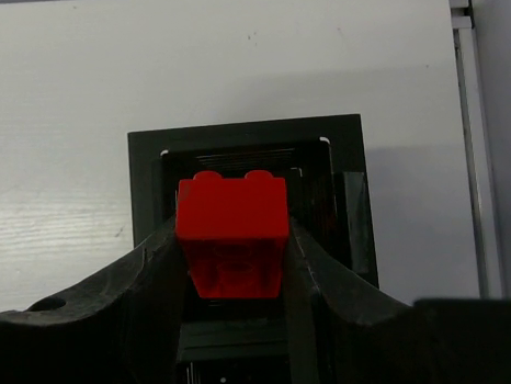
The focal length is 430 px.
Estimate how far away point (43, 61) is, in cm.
33.3
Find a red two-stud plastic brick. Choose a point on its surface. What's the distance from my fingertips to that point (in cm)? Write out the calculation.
Where the fingertips would meet: at (234, 225), depth ≈ 14.9 cm
Red two-stud plastic brick: at (233, 219), depth ≈ 12.5 cm
Ahead = object depth − fingertip depth = 12.5 − 14.9 = -2.4 cm
Right of the fingertips ≈ 0.0 cm
Down from the fingertips ≈ -0.5 cm
Distance = √(ahead² + right² + down²) = √((-2.4)² + 0.0² + (-0.5)²) = 2.5 cm
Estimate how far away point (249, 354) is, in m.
0.184
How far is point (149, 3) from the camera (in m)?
0.336
